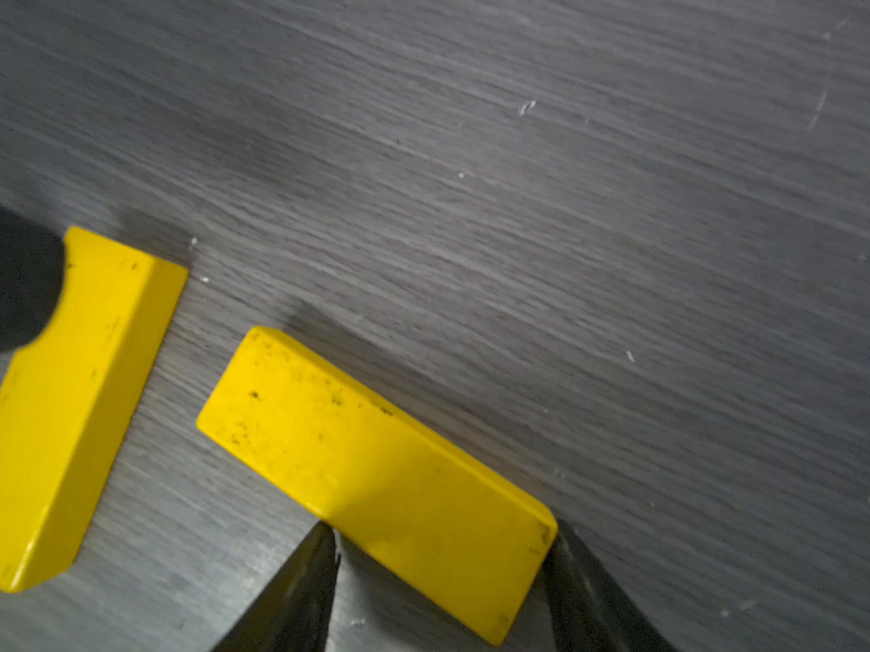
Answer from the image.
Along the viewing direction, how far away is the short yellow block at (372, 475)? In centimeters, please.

8.9 centimeters

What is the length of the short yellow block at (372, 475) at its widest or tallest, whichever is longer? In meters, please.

0.089 meters

